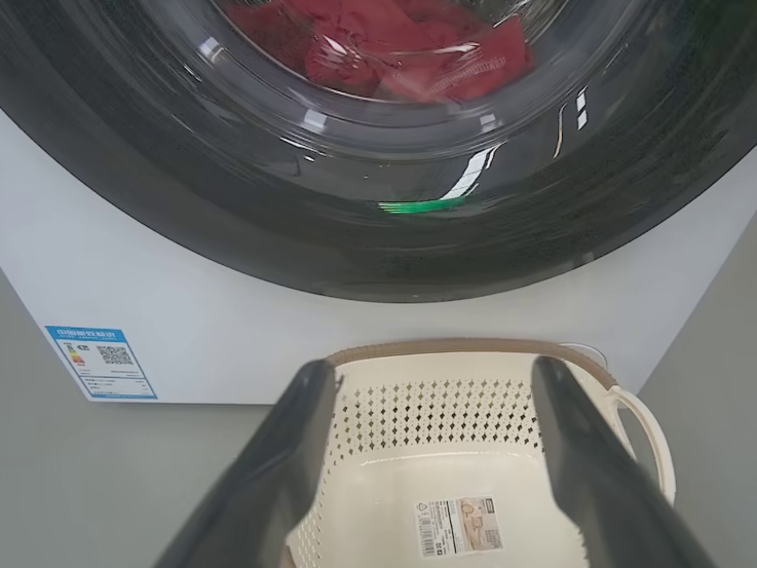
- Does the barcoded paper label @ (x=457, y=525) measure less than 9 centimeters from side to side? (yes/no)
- Yes.
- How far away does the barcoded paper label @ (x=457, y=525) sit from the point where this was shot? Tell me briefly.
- The barcoded paper label @ (x=457, y=525) appears at a camera distance of 49.6 centimeters.
